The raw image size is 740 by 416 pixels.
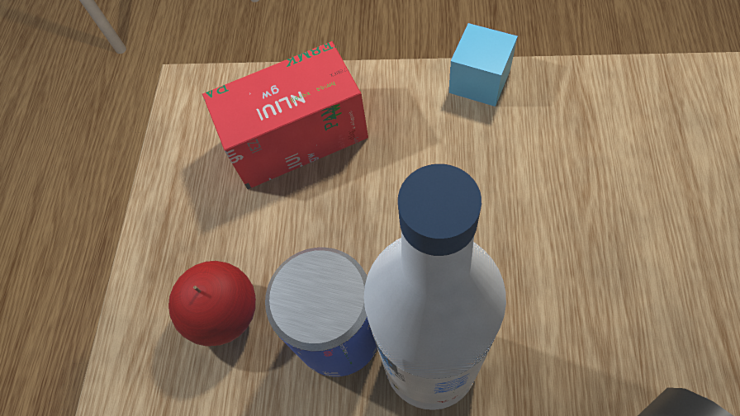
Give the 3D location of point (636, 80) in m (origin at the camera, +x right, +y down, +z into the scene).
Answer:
(0.267, -0.128, 0.580)

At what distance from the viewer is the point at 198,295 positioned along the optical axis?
451 mm

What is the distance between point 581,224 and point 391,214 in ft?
0.562

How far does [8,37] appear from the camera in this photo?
1.577 m

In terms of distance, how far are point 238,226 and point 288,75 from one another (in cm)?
14.9

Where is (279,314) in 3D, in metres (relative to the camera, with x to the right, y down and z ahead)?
(-0.061, 0.073, 0.391)

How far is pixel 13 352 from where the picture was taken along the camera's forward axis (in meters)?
1.187

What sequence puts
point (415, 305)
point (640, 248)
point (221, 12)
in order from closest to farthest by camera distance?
point (415, 305)
point (640, 248)
point (221, 12)

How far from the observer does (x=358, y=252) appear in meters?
0.525

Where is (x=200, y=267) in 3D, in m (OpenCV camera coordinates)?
(-0.137, 0.048, 0.467)

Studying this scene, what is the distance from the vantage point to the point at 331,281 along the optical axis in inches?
15.69

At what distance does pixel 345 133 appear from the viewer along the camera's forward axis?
0.552m

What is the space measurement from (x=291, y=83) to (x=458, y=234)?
357mm

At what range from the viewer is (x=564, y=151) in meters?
0.552

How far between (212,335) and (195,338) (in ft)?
0.050

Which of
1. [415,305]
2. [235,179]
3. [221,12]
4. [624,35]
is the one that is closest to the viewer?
[415,305]

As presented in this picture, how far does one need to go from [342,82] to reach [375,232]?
5.45 inches

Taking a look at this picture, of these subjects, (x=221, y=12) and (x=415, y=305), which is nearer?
(x=415, y=305)

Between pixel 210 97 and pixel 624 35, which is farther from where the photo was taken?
pixel 624 35

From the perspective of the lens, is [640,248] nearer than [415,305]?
No

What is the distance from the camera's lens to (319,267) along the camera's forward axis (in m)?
0.404

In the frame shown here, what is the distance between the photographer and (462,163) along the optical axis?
555mm

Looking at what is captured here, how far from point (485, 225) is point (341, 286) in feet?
0.601
